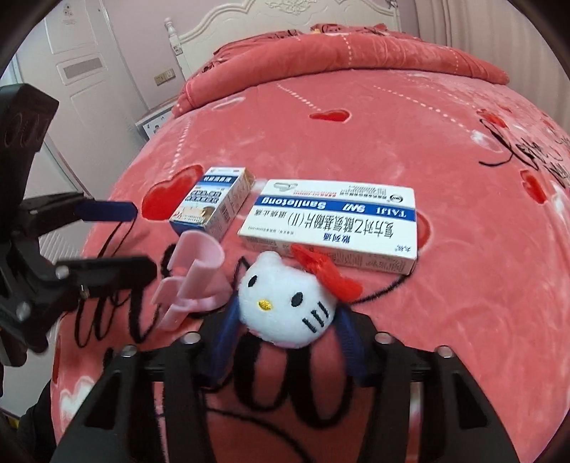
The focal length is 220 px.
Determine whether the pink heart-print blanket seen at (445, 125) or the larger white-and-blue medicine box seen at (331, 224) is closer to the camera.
the larger white-and-blue medicine box
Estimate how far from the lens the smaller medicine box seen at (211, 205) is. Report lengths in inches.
5.9 inches
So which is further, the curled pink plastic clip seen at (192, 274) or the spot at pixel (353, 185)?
the spot at pixel (353, 185)
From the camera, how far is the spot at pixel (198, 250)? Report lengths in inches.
4.4 inches
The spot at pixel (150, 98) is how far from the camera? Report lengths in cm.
127.3 centimetres
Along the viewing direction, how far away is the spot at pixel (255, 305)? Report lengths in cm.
9.8 centimetres
